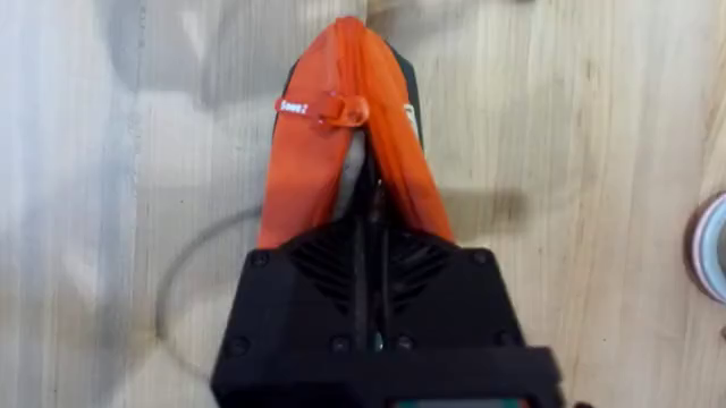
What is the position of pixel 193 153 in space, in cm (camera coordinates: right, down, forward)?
(-11.0, -2.8, 26.2)

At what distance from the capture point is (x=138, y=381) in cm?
26.8

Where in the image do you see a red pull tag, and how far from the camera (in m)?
[323, 109], 0.189 m

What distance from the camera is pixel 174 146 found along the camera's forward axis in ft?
0.86

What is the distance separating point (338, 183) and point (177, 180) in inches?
5.18

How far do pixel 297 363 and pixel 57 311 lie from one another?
9.16 inches

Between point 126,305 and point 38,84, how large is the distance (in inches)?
5.86

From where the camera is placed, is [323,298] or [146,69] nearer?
[323,298]

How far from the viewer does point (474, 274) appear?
0.15m

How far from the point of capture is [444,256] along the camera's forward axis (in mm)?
165

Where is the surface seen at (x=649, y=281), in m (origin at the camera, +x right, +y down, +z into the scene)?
(0.187, 0.056, 0.275)

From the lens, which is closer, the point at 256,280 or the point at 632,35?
the point at 256,280

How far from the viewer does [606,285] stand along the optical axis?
27.4cm

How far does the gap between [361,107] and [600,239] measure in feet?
0.63

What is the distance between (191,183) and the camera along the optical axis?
0.863 feet

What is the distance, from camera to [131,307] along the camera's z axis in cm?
26.6

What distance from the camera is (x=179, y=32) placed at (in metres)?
0.26

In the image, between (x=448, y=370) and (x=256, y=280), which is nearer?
(x=448, y=370)
